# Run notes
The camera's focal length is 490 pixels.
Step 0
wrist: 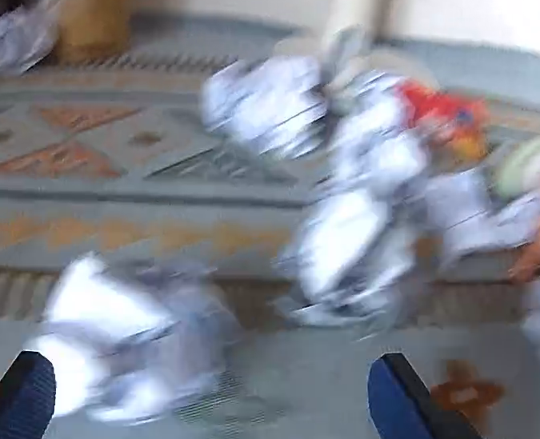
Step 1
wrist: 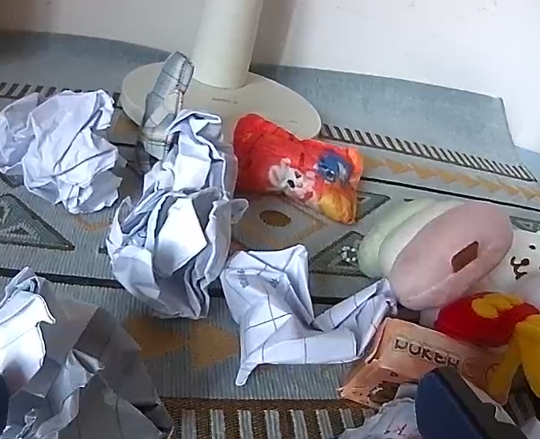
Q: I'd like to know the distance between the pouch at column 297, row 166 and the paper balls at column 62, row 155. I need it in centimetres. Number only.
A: 13.6
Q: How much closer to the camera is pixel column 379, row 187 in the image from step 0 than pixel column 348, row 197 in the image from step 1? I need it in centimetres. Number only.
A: 5.1
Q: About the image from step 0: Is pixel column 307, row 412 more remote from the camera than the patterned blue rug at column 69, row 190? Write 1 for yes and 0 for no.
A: 0
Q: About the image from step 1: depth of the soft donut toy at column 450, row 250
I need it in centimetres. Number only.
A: 17.3
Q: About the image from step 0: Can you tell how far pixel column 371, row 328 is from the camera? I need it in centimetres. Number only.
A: 20.7
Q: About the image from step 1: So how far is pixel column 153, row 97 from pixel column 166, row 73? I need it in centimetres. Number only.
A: 1.5
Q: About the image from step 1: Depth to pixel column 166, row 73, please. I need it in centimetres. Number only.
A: 24.9
